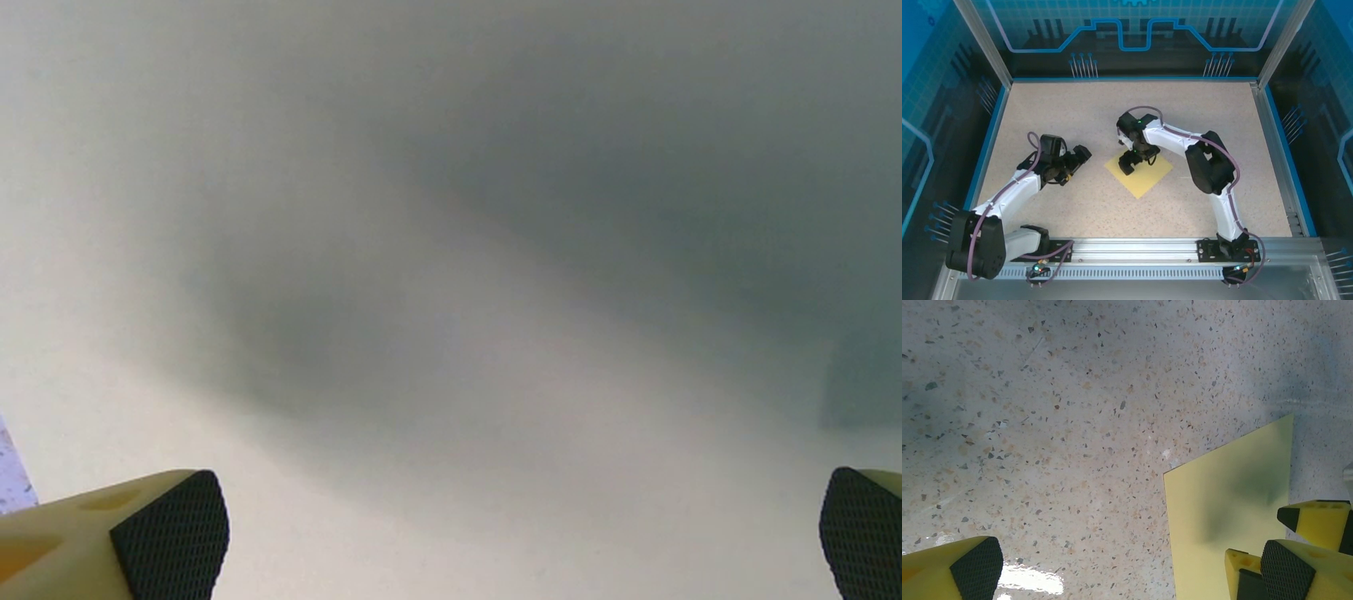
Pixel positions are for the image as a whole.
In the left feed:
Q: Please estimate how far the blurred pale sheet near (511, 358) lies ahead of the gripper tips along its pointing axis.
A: 17 millimetres
